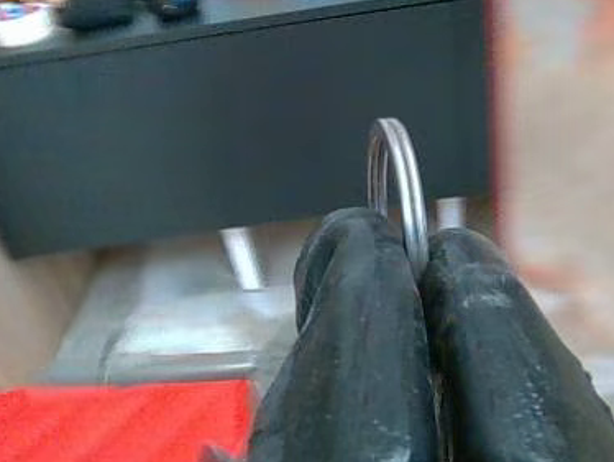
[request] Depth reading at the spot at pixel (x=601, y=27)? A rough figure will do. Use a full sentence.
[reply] The camera is separated from the spot at pixel (x=601, y=27) by 30 centimetres.
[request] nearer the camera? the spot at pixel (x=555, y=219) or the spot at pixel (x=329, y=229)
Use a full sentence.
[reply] Depth-wise, of the spot at pixel (x=555, y=219) and the spot at pixel (x=329, y=229), the nearer is the spot at pixel (x=329, y=229).
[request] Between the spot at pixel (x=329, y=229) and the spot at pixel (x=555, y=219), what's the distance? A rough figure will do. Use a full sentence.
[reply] The estimated distance from the spot at pixel (x=555, y=219) to the spot at pixel (x=329, y=229) is 31 centimetres.
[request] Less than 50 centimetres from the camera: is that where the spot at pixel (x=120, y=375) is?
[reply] no
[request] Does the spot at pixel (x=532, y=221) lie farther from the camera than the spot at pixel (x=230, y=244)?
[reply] no
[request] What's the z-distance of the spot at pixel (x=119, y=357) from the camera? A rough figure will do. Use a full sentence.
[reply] The range from the camera to the spot at pixel (x=119, y=357) is 128 centimetres.
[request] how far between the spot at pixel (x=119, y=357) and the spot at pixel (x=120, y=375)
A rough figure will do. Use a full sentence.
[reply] A straight line from the spot at pixel (x=119, y=357) to the spot at pixel (x=120, y=375) would be 5 centimetres long.
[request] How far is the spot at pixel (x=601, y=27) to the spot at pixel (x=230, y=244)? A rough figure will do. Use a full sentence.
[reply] The spot at pixel (x=601, y=27) and the spot at pixel (x=230, y=244) sit about 104 centimetres from each other.
